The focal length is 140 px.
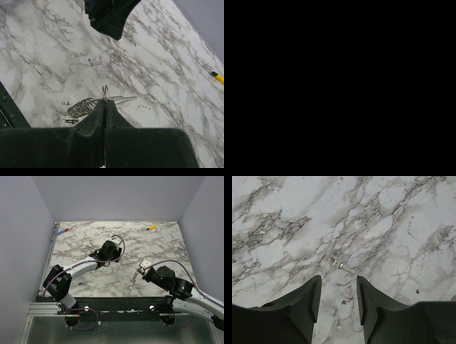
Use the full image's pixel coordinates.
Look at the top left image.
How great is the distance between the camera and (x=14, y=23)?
35.7 cm

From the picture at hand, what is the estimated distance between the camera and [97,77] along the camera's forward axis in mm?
385

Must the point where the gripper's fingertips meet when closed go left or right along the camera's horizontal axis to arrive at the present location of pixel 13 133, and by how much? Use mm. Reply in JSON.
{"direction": "left", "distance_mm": 18}

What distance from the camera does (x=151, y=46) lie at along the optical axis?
19.08 inches

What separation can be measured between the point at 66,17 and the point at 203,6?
532 millimetres

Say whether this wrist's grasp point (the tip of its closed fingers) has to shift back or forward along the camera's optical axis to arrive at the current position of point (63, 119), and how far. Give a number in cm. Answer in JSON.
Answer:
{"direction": "forward", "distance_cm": 17.7}

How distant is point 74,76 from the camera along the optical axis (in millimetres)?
366

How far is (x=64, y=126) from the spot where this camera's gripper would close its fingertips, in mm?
219

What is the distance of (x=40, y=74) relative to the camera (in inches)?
13.40

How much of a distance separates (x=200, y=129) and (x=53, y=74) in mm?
482

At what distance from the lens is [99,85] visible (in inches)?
14.97

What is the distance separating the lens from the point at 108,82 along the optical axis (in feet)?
1.286

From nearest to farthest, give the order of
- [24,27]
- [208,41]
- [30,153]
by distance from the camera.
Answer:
[30,153], [24,27], [208,41]

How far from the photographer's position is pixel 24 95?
0.315 m

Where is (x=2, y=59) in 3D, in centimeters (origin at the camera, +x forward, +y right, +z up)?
(32.3, -26.3, 6.0)

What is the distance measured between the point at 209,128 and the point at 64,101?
0.472m

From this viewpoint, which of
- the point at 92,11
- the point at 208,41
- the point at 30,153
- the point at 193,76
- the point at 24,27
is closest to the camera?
the point at 30,153

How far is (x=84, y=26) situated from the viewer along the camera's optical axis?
42.2 centimetres

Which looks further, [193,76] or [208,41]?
[208,41]

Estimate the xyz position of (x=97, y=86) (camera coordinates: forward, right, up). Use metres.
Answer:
(0.377, -0.044, -0.004)

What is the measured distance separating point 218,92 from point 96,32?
1.672ft

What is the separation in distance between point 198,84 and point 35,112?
0.535 metres

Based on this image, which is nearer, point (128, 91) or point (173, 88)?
point (128, 91)

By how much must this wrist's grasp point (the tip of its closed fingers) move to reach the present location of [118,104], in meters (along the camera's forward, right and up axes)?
(0.233, 0.022, -0.035)

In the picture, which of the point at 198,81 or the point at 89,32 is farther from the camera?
the point at 198,81

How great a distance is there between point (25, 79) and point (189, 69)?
533mm

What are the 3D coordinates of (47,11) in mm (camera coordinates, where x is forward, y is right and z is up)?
(397, -192, 215)
